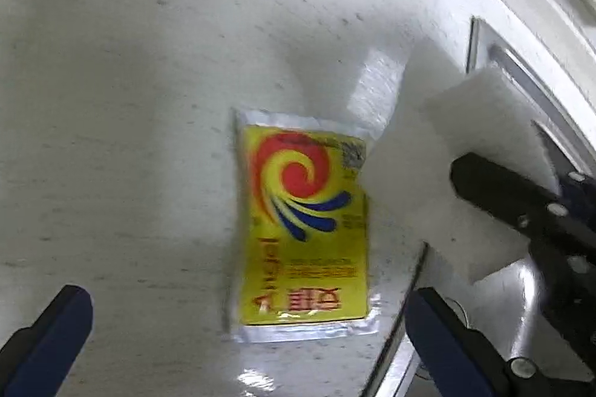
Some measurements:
From the lens, the yellow snack packet is about 14.4 centimeters away.
The physical length of the yellow snack packet comes to roughly 9.4 centimeters.
